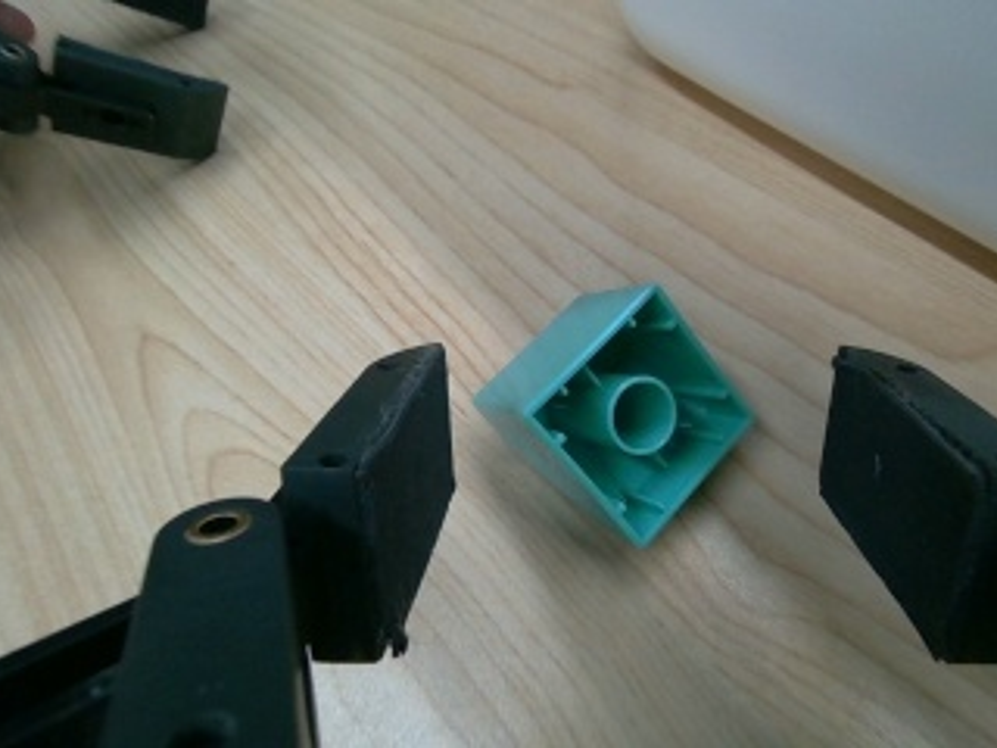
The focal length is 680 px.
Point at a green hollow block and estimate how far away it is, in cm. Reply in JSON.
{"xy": [615, 406], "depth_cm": 11.7}
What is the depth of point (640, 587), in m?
0.117
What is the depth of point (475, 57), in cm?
20.6
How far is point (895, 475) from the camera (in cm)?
8.2
